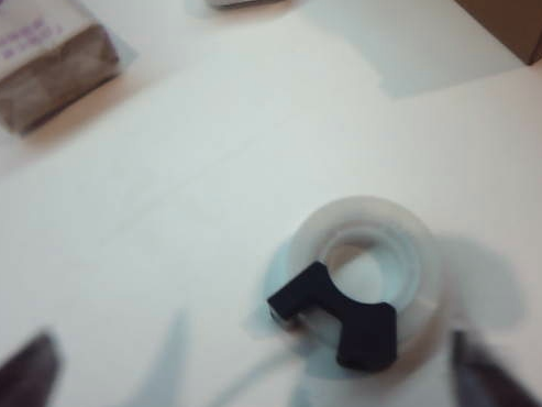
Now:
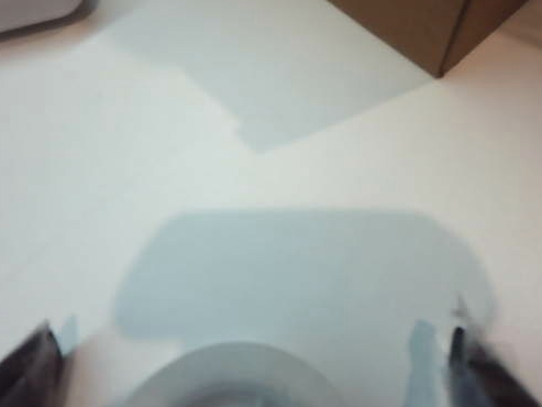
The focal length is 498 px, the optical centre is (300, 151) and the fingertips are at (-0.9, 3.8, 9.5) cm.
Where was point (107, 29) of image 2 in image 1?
[301, 7]
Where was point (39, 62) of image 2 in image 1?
[256, 25]
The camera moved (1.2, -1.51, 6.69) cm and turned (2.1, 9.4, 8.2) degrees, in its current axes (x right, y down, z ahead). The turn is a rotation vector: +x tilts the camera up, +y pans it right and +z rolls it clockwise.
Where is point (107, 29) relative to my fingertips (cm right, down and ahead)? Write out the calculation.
Same point in image 1: (301, 7)
Lens distortion: small
Without the rotation = (301, 7) rotated by (-2.1, -9.4, -8.2) degrees = (200, 32)
Shift in x = 200 - 107 = 93 px
Pixels from centre = 200 - 300 = -100 px
Depth = (focal length * move right - pixels from centre * move ahead) / shift = (498 * 1.2 - (-100) * 6.69) / 93 = (597.6 - (-669)) / 93 = 1266.6 / 93 = 13.6 cm
Right of the camera = (x - centre x) * depth / focal length = (107 - 300) * 13.6 / 498 = -5.3 cm
Down from the camera = (y - centre y) * depth / focal length = (29 - 151) * 13.6 / 498 = -3.3 cm
Offset = (right, down, depth) - fingertips = (-5.3, -3.3, 13.6) - (-0.9, 3.8, 9.5) = (-4.4, -7.1, 4.1) cm
Would the fingertips close on that exact spot? no
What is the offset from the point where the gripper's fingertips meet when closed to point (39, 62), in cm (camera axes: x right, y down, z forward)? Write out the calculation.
Same point in image 1: (256, 25)
Lens distortion: small
Without the rotation = (256, 25) rotated by (-2.1, -9.4, -8.2) degrees = (156, 54)
Shift in x = 156 - 39 = 117 px
Pixels from centre = 156 - 300 = -144 px
Depth = (focal length * move right - pixels from centre * move ahead) / shift = (498 * 1.2 - (-144) * 6.69) / 117 = (597.6 - (-963.36)) / 117 = 1560.96 / 117 = 13.3 cm
Right of the camera = (x - centre x) * depth / focal length = (39 - 300) * 13.3 / 498 = -7.0 cm
Down from the camera = (y - centre y) * depth / focal length = (62 - 151) * 13.3 / 498 = -2.4 cm
Offset = (right, down, depth) - fingertips = (-7.0, -2.4, 13.3) - (-0.9, 3.8, 9.5) = (-6.1, -6.2, 3.8) cm
Would the fingertips close on that exact spot? no
